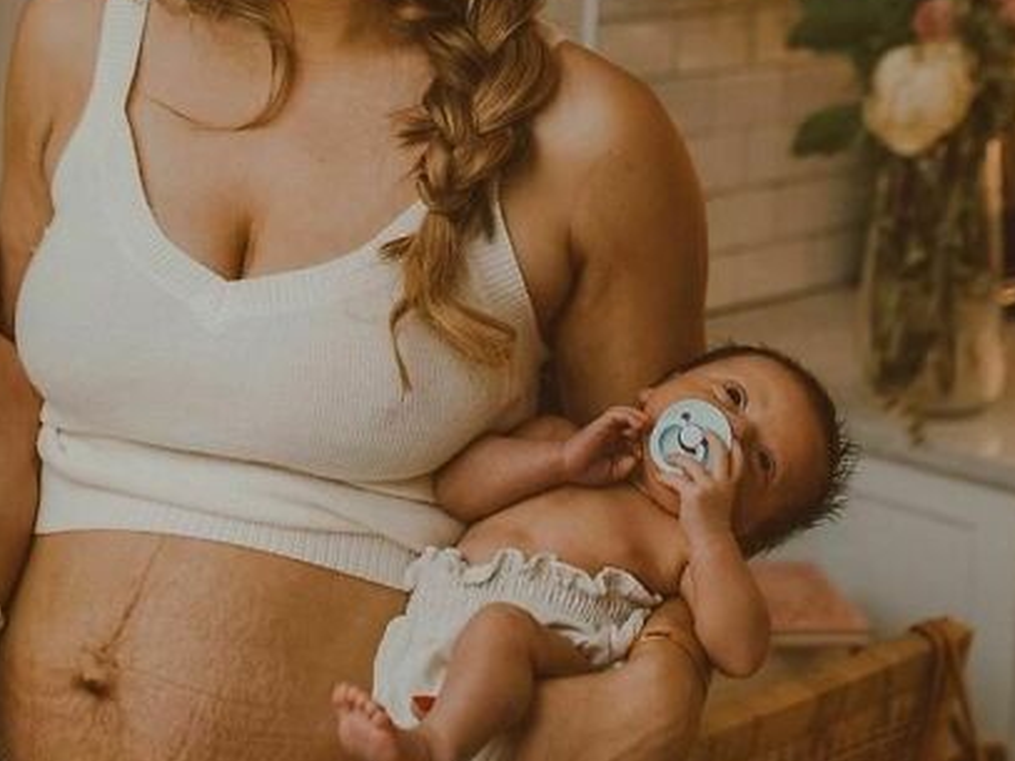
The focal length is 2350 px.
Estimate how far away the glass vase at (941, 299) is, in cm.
286.3
